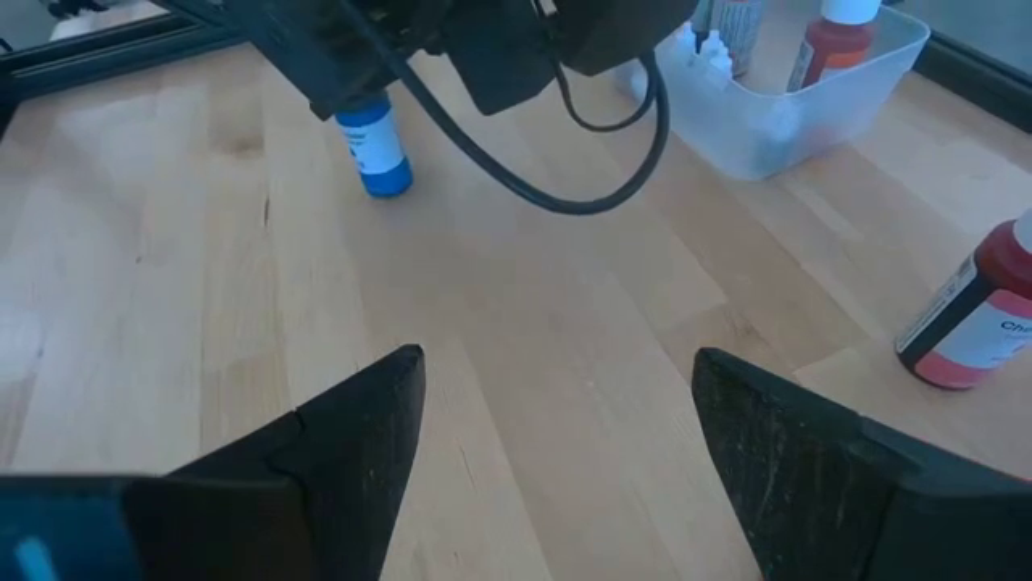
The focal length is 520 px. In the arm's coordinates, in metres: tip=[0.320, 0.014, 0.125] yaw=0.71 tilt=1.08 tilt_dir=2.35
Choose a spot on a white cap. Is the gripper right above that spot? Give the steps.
White cap: at (1023, 225)
Spot straight below the gripper: (586, 551)
Error right in the image ≈ 0.165 m
Error up in the image ≈ 0.078 m
Image right, in the arm's axes = (cos(yaw), sin(yaw)) = (cos(0.71), sin(0.71)) = (0.758, 0.652)
Image up, in the arm's axes = (-sin(yaw), cos(yaw)) = (-0.652, 0.758)
Move = error right × image right + error up × image up = 0.165 × (0.758, 0.652) + 0.078 × (-0.652, 0.758) = (0.074, 0.167) m
New position = tip + move = (0.320, 0.014) + (0.074, 0.167) = (0.394, 0.181) m
Distance to move = √(0.074² + 0.167²) = 0.183 m
Lined up (within 0.02 m)? 0.183 ≥ 0.02, so no
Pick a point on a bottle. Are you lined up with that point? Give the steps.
Bottle: at (836, 39)
Spot straight below the gripper: (586, 551)
Error right in the image ≈ 0.168 m
Error up in the image ≈ 0.243 m
Image right, in the arm's axes = (cos(yaw), sin(yaw)) = (cos(0.71), sin(0.71)) = (0.758, 0.652)
Image up, in the arm's axes = (-sin(yaw), cos(yaw)) = (-0.652, 0.758)
Move = error right × image right + error up × image up = 0.168 × (0.758, 0.652) + 0.243 × (-0.652, 0.758) = (-0.031, 0.294) m
New position = tip + move = (0.320, 0.014) + (-0.031, 0.294) = (0.289, 0.308) m
Distance to move = √((-0.031)² + 0.294²) = 0.296 m
Lined up (within 0.02 m)? 0.296 ≥ 0.02, so no
